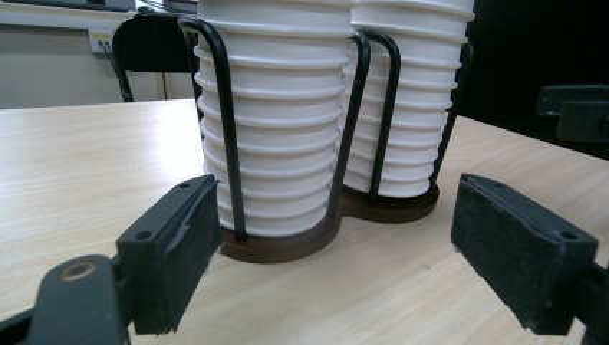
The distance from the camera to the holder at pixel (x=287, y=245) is 19.1cm.
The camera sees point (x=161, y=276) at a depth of 6.1cm.
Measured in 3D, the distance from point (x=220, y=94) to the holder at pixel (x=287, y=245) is 9.7cm.
